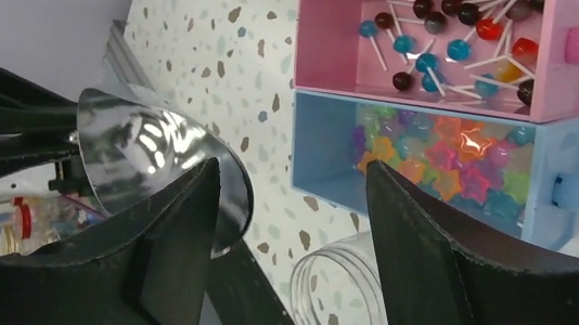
### What forward advance puts the fingertips level with the shiny metal scoop, in cm? Just the number.
2.5

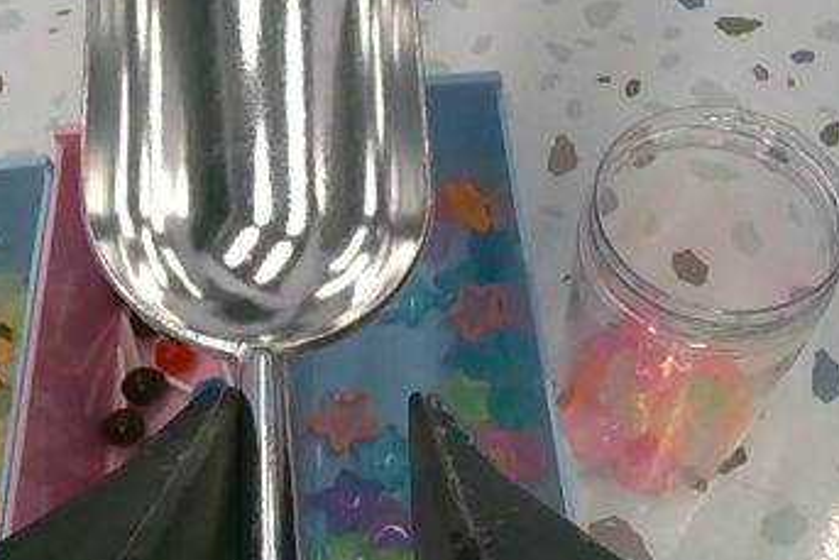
### What forward advance puts the fingertips level with the shiny metal scoop, in cm? Just the number.
5.3

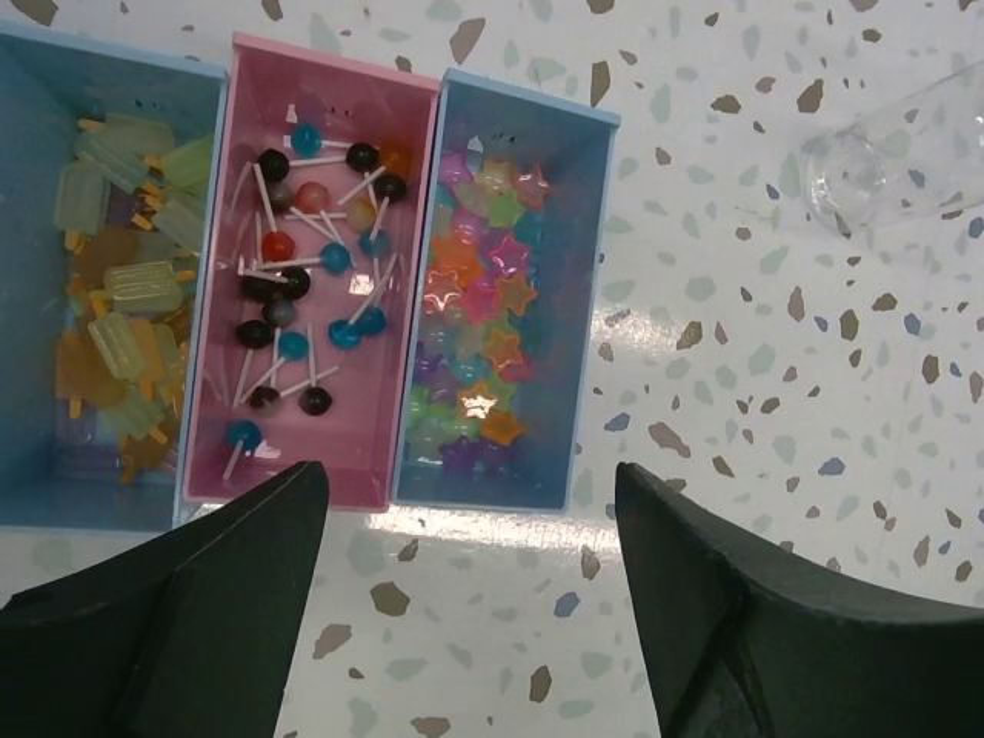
### What forward advance puts the fingertips level with the pink box at (354, 100), in cm? Just the number.
16.4

